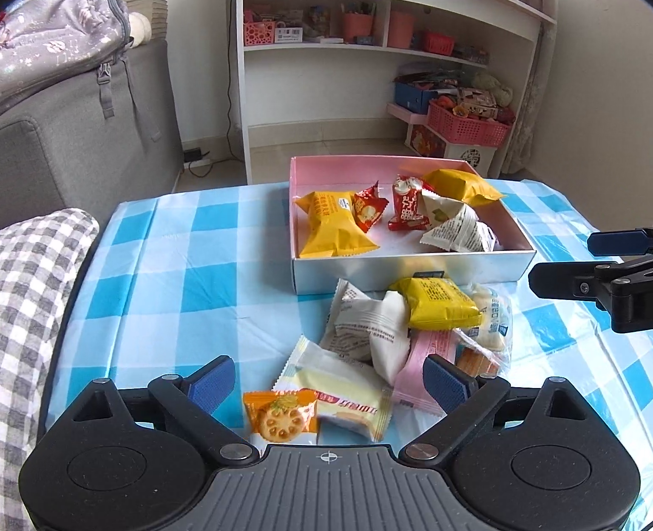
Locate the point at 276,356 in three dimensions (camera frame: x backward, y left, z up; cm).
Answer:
(-24.9, 4.1, -7.4)

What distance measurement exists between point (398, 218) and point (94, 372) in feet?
1.164

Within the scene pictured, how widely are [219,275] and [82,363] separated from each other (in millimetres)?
166

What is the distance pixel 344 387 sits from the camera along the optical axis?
0.720ft

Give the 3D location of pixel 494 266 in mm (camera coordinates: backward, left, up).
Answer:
(-293, -171, 1)

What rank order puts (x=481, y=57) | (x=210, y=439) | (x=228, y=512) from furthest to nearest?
(x=481, y=57), (x=210, y=439), (x=228, y=512)

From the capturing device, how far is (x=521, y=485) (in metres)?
0.041

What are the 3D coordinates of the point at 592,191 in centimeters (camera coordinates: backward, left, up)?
(-79.5, -92.3, 27.5)

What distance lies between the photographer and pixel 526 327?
0.270 meters

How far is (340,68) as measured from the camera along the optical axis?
3.618ft

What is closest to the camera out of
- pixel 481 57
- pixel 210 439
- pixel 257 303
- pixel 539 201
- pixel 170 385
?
pixel 210 439

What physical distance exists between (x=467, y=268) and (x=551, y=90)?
109.4 centimetres

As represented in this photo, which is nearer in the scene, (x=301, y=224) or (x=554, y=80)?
(x=301, y=224)

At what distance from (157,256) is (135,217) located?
0.326ft

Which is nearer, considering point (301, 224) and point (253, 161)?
point (301, 224)

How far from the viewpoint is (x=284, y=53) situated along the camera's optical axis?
3.283 feet

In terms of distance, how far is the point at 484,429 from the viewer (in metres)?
0.069

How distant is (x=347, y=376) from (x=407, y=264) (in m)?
0.115

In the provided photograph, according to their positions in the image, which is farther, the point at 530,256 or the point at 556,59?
the point at 556,59

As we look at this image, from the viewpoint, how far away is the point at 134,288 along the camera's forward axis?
0.937ft

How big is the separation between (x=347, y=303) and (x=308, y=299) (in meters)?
0.055

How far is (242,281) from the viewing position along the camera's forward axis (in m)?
0.303

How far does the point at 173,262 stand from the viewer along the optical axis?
0.316 metres
